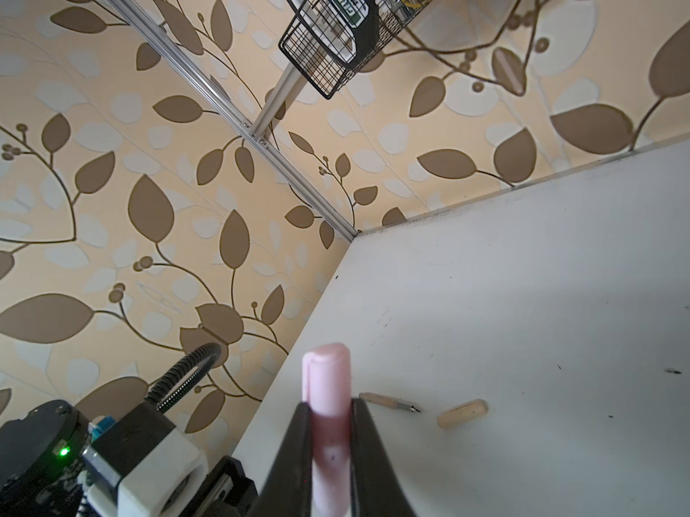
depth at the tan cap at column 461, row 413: 346 mm
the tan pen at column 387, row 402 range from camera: 430 mm
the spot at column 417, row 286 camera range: 558 mm
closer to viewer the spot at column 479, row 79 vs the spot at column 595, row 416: the spot at column 595, row 416
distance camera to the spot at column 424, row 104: 523 mm
